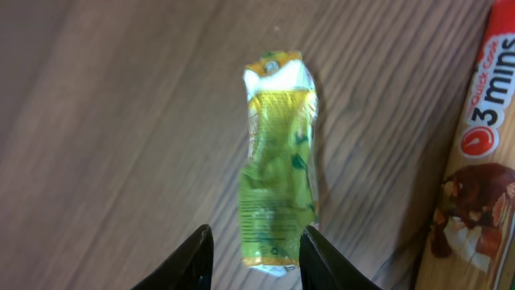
The green tea pouch seen at 278,178 has a depth from the camera of 161mm.
The left/right displacement of the green tea pouch seen at 278,178 relative to the tool tip is 14mm to the right.
